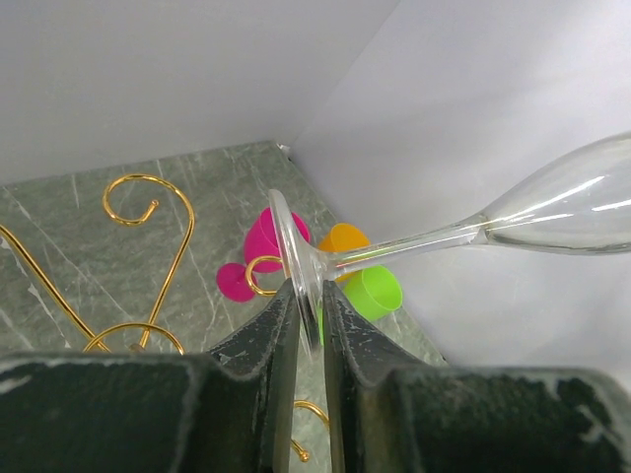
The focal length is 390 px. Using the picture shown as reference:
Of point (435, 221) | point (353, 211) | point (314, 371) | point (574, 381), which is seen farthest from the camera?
point (353, 211)

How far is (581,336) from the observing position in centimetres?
71.9

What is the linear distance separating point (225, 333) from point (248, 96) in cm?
43.4

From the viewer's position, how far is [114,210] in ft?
1.99

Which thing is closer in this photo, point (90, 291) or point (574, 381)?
point (574, 381)

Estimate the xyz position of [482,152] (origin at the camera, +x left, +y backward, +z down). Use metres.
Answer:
(-0.318, -0.726, -0.165)

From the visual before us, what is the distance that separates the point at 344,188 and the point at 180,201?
0.40 m

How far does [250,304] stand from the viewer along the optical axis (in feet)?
2.15

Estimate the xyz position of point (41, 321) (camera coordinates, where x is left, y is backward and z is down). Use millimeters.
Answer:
(334, -468, 101)

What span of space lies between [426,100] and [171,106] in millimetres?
477

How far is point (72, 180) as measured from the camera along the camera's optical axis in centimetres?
59.3

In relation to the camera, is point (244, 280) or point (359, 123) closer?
point (244, 280)

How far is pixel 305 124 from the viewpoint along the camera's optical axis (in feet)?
3.08

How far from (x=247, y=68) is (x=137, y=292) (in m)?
0.40

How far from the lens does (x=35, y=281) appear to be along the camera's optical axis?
488 millimetres

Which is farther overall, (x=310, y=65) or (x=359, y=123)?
(x=359, y=123)

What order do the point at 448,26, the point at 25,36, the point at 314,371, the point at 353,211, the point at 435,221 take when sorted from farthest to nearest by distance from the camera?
the point at 353,211, the point at 435,221, the point at 448,26, the point at 314,371, the point at 25,36

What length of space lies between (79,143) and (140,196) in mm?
123

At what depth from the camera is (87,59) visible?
1.489 feet

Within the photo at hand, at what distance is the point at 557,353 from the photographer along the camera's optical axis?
75.3cm

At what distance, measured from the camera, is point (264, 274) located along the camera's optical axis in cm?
70.8

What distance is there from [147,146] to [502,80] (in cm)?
63.1

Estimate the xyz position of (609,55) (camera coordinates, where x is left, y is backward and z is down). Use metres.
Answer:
(-0.447, -0.579, -0.278)
